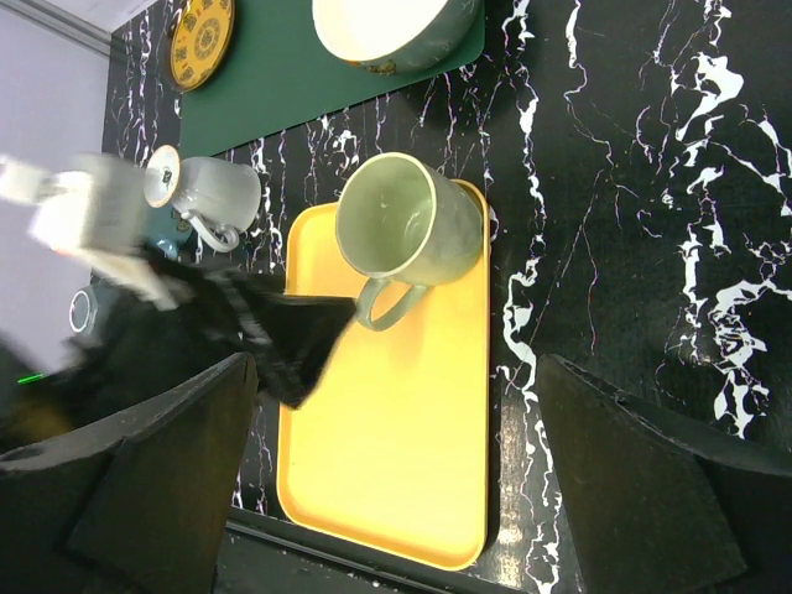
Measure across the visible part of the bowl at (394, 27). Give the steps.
Physical size: about 12.1 cm
Edges: (318, 37), (463, 37)
Size in the image = 463 - 318 = 145 px
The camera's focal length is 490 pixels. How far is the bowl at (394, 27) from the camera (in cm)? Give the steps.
Depth = focal length * physical size / size in the image = 490 * 12.1 / 145 = 40.9 cm
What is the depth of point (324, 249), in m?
0.482
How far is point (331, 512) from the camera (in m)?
0.447
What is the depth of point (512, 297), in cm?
37.2
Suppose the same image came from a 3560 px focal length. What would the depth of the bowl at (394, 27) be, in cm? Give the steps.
Depth = focal length * physical size / size in the image = 3560 * 12.1 / 145 = 297.1 cm
